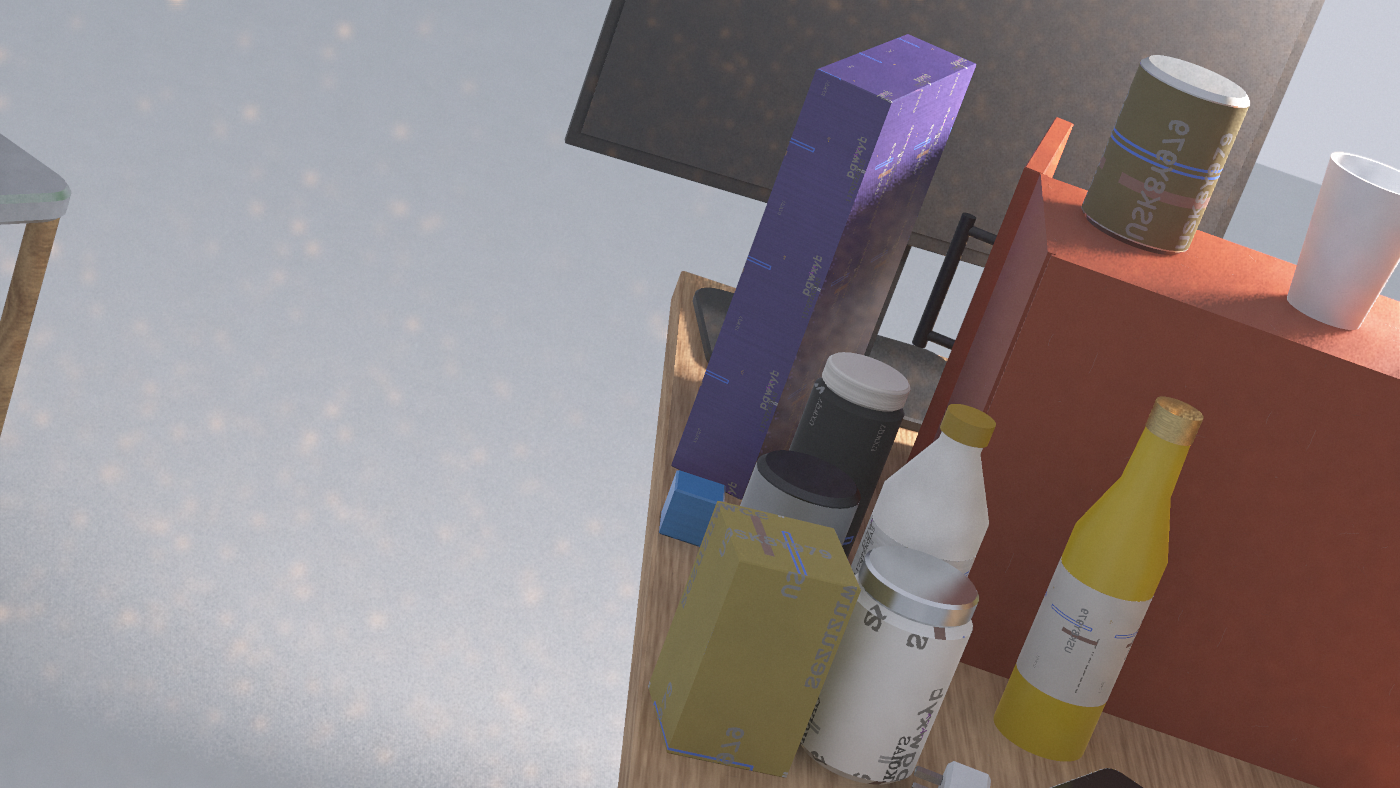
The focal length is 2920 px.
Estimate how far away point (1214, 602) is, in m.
1.848
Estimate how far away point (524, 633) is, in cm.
321.7
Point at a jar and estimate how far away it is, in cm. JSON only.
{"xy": [891, 666], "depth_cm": 164.6}
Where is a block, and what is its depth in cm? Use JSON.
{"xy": [689, 507], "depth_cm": 189.3}
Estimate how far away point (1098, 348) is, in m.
1.796
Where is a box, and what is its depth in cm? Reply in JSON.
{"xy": [752, 639], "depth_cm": 161.2}
